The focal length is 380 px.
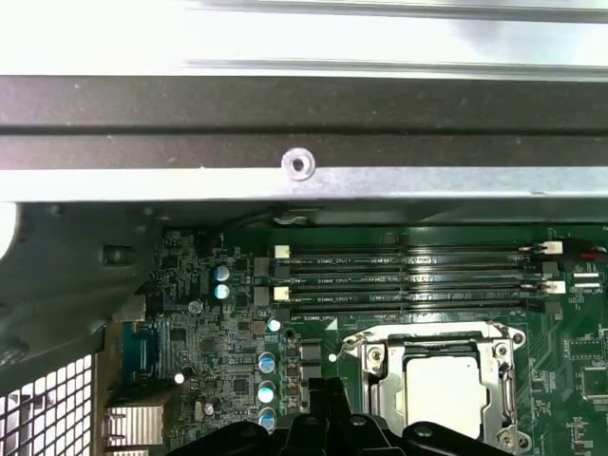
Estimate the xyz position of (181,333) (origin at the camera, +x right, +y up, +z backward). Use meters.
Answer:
(-0.064, -0.053, -0.195)

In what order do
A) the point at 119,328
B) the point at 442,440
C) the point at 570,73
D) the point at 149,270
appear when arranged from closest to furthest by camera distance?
the point at 570,73
the point at 442,440
the point at 149,270
the point at 119,328

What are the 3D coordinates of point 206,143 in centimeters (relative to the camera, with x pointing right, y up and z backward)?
(-1.4, 1.3, -5.5)

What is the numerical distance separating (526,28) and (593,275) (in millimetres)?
211

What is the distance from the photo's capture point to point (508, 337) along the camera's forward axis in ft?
0.66

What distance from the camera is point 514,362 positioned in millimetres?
205

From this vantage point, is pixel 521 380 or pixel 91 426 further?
pixel 521 380

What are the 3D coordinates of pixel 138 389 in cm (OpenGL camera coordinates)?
(-8.0, -7.6, -17.9)

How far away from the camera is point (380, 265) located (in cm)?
20.4

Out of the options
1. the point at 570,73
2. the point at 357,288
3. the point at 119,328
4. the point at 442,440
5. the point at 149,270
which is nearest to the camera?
the point at 570,73

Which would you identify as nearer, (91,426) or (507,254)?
(91,426)

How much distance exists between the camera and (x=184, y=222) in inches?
7.06

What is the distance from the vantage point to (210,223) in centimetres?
18.8

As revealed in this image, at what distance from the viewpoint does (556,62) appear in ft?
0.19

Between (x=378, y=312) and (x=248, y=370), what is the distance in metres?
0.07

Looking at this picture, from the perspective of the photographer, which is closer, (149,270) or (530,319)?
(149,270)

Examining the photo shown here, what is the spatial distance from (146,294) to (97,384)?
42 mm

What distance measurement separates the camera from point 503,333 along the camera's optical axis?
0.20 metres

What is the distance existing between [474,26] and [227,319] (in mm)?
174

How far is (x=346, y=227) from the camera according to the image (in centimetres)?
20.1

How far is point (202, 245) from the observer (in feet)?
0.66

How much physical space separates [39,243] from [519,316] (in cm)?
22.3

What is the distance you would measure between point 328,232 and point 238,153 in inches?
5.92
